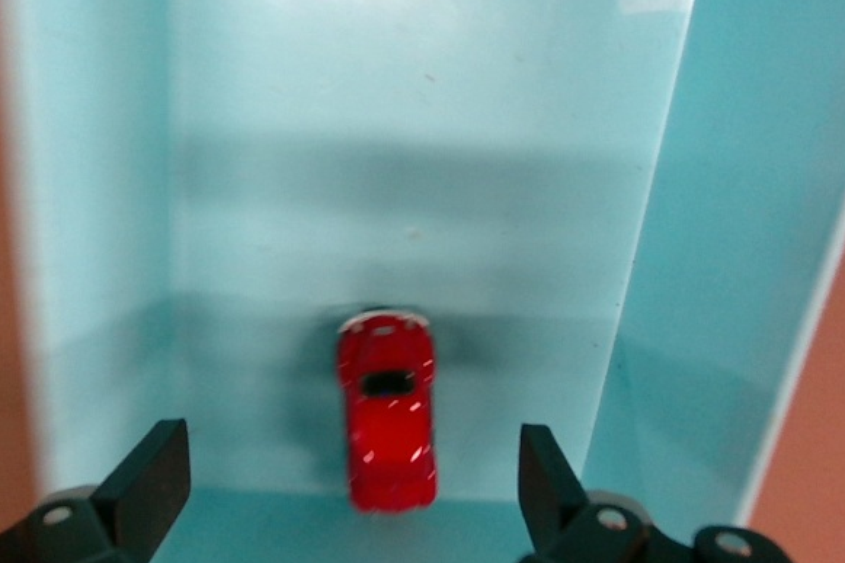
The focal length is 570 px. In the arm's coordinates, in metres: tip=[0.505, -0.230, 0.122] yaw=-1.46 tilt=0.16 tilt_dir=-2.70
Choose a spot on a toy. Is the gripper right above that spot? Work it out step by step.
Toy: pixel (384, 346)
Going straight down, the gripper lands at: (358, 306)
Offset right in the picture: about 0.011 m
Offset up in the picture: about -0.010 m
Picture right, in the arm's axes = (cos(yaw), sin(yaw)) = (cos(-1.46), sin(-1.46)) = (0.111, -0.994)
Picture up, in the arm's axes = (-sin(yaw), cos(yaw)) = (0.994, 0.111)
Move = offset right * picture right + offset up * picture up = 0.011 * (0.111, -0.994) + (-0.010) * (0.994, 0.111) = (-0.009, -0.012) m
New position = tip + move = (0.505, -0.230) + (-0.009, -0.012) = (0.496, -0.242) m
Length of the move = sqrt((-0.009)^2 + (-0.012)^2) = 0.015 m
Lined up (within 0.02 m)? 0.015 < 0.02, so yes
